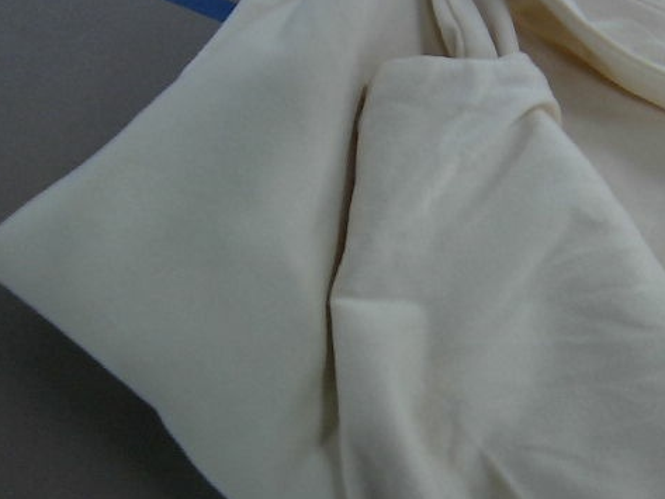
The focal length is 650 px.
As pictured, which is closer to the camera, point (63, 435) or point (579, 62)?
point (63, 435)

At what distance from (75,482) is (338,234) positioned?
0.10 m

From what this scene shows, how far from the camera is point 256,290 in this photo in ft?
0.57

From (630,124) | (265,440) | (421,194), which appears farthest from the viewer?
(630,124)

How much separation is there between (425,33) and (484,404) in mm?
124

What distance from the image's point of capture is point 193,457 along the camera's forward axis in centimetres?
16.9

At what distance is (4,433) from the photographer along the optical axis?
0.18 meters

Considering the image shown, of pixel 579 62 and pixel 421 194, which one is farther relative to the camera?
pixel 579 62

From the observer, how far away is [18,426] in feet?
0.60

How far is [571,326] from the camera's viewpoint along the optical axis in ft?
0.60

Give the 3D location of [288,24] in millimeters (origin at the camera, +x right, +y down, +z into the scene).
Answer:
(-13, -69, 199)

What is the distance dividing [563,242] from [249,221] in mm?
91

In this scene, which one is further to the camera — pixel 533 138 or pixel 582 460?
pixel 533 138

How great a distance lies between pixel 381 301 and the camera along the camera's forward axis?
7.09 inches

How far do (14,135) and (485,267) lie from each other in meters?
0.15

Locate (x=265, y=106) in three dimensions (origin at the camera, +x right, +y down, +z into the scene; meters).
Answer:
(-0.019, -0.041, 0.188)

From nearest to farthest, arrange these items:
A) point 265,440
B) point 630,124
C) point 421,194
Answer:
point 265,440 → point 421,194 → point 630,124

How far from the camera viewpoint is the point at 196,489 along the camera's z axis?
0.18 metres

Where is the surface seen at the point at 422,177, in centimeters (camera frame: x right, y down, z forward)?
(2.7, -2.1, 19.1)

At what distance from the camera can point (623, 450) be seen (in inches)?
6.72

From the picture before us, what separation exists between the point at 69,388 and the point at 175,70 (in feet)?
0.35

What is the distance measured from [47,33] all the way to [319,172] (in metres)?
0.12

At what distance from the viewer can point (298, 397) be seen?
172 millimetres
